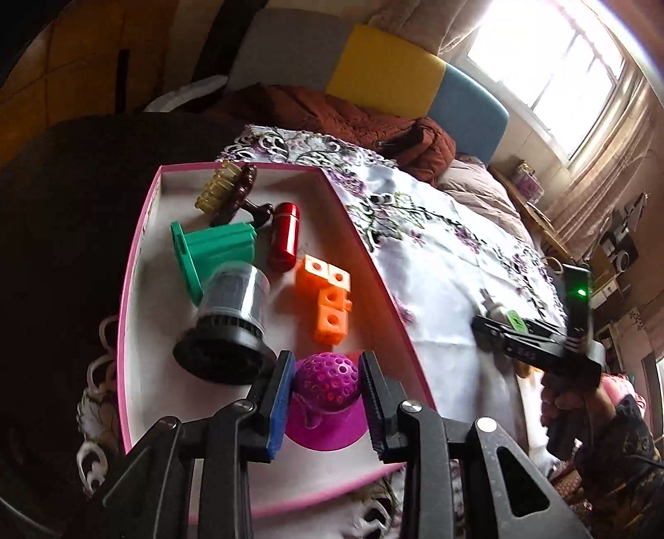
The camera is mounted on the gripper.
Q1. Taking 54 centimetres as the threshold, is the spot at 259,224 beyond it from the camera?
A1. no

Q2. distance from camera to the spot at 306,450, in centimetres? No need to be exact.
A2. 13 centimetres

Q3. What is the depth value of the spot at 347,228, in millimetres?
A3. 240 millimetres

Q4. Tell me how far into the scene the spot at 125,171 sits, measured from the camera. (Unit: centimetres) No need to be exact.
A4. 23 centimetres

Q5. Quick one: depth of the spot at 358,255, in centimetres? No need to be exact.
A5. 22 centimetres

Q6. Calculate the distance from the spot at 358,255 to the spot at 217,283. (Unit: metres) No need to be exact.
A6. 0.12 metres

